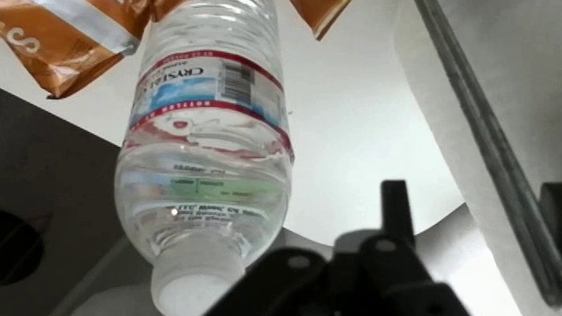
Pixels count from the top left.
Pixel column 445, row 227 is at a depth of 474 mm.
The estimated distance from pixel column 347, row 20 to pixel column 88, row 191 is 1176 mm.
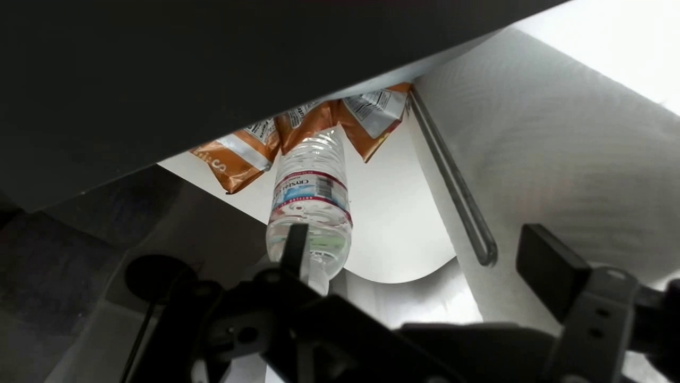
Pixel column 548, row 69 is at a depth of 233 mm.
The estimated distance from pixel column 135, row 126 to pixel column 597, row 170 is 196 mm.
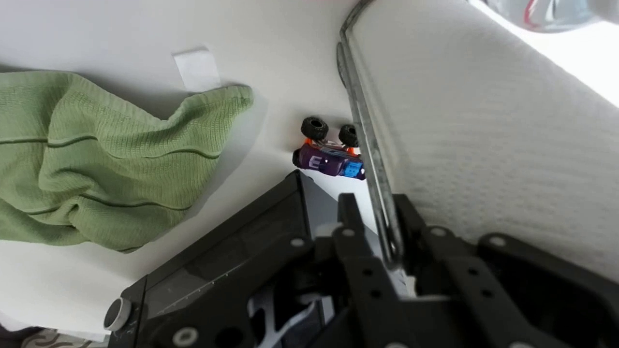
Pixel column 144, row 53 is at a depth of 320 mm.
The estimated distance from pixel column 475, row 127 to pixel column 107, row 105 is 303 mm.
